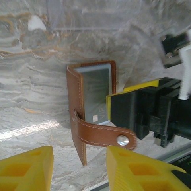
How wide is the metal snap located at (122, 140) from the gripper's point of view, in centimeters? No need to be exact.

1 centimeter.

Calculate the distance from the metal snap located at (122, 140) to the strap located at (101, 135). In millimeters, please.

21 millimeters.

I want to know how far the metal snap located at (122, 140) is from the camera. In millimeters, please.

146 millimeters.

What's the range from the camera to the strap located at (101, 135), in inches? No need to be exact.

6 inches.

